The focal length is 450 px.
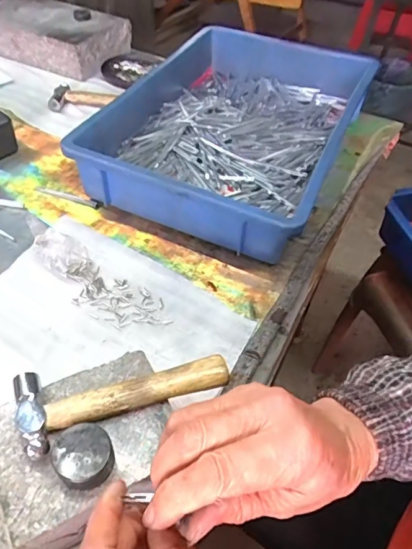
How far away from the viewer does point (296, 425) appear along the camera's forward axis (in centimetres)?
20.5

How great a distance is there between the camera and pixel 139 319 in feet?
1.49

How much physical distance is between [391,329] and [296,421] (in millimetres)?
590

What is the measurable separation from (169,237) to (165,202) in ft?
0.17

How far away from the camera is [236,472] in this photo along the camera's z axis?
191 mm

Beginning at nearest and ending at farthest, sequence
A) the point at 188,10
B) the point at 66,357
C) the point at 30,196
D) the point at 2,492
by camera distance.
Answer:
the point at 2,492
the point at 66,357
the point at 30,196
the point at 188,10

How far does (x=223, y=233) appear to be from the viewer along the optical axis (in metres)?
0.50

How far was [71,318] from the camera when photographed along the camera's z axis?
447 millimetres

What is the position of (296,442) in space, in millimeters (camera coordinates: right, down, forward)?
(41, 77, 200)

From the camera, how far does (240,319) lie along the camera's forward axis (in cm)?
45.8

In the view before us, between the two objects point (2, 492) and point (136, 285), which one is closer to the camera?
point (2, 492)

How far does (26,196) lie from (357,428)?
490 mm

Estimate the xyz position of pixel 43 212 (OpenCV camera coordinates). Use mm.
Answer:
(-201, -76, 552)

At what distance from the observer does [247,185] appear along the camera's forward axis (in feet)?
1.94

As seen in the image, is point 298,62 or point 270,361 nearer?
point 270,361

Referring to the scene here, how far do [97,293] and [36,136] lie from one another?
330mm

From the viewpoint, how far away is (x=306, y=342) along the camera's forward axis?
113.9 centimetres

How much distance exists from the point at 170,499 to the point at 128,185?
379 millimetres

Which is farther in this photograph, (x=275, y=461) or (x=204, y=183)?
(x=204, y=183)

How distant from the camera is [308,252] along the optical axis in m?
0.51

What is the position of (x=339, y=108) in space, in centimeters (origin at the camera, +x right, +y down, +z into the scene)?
(22.1, -27.5, 76.9)

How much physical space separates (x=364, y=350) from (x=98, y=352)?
2.943ft

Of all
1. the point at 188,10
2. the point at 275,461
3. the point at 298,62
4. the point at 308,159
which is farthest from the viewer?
the point at 188,10
